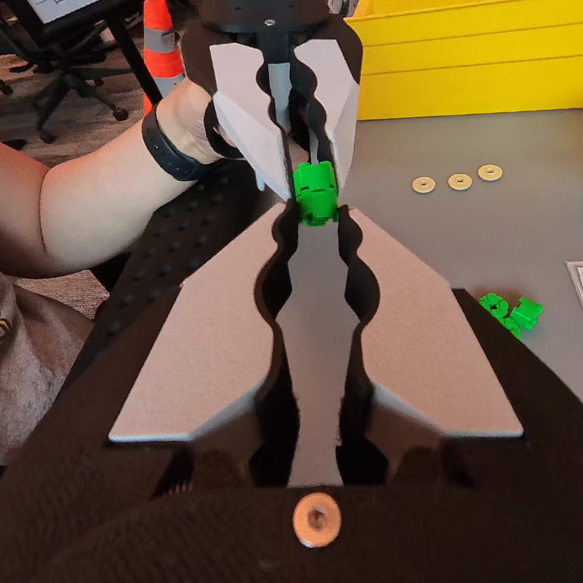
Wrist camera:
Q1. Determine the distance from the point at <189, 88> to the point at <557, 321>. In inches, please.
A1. 10 in

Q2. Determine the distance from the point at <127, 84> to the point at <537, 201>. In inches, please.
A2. 106 in

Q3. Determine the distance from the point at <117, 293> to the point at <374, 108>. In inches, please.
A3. 11 in

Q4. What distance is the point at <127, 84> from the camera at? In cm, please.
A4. 239 cm

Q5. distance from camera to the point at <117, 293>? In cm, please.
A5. 30 cm

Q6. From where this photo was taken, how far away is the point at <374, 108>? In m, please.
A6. 0.36 m

